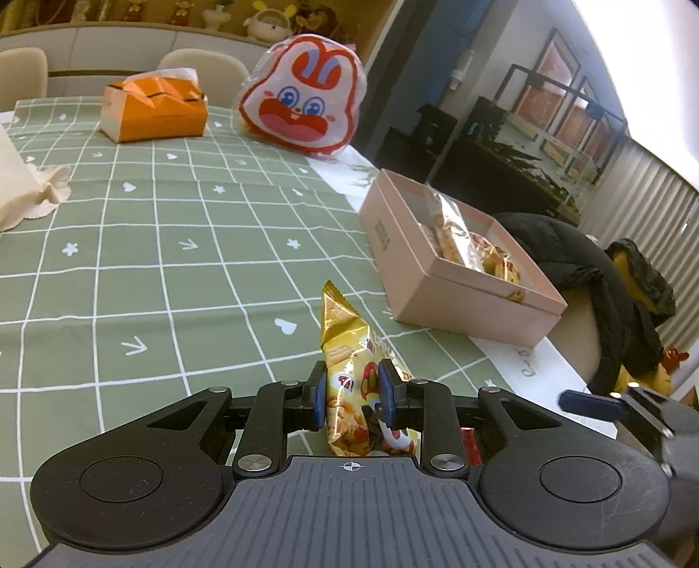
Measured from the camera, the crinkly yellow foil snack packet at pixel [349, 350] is 14 centimeters away.
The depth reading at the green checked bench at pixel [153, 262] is 21 centimeters.
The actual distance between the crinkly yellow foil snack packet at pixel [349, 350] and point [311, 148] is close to 48 centimeters.
